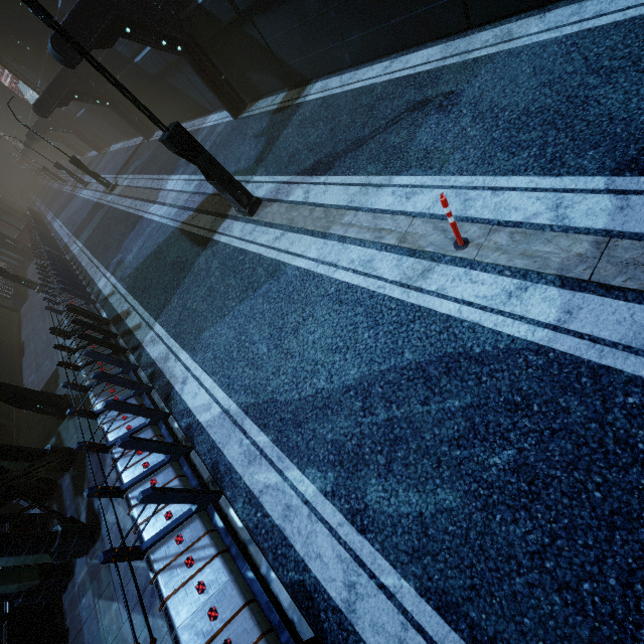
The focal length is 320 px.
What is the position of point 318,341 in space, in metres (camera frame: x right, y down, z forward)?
(-0.06, 0.32, 5.25)

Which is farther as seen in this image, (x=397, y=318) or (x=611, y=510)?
(x=397, y=318)

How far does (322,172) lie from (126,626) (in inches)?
355

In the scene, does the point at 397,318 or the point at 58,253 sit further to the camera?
the point at 58,253

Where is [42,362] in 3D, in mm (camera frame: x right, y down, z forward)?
(-11470, 1674, 13227)

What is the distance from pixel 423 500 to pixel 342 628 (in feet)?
5.09

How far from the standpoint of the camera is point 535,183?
14.1ft

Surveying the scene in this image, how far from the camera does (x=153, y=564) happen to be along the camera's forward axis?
4215mm

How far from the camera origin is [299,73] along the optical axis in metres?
10.1

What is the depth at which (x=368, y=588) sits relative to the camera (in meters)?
3.38

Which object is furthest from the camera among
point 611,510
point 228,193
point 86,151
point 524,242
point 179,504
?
point 86,151

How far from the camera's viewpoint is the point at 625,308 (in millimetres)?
3199

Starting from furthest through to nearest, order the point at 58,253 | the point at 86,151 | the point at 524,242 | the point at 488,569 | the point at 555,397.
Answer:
the point at 86,151 > the point at 58,253 > the point at 524,242 > the point at 555,397 > the point at 488,569

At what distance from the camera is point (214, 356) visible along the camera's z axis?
668cm

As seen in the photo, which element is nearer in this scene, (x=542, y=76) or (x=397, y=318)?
(x=397, y=318)

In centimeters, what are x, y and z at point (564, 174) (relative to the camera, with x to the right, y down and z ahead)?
(310, -189, 412)

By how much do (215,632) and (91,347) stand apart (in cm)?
846

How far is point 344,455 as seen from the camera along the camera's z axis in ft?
13.6

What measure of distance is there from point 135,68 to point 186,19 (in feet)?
21.9

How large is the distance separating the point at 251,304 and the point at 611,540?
604 centimetres

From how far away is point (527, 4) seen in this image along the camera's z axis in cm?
572

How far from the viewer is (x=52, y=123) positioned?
3025 centimetres

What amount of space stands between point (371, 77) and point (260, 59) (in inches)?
186
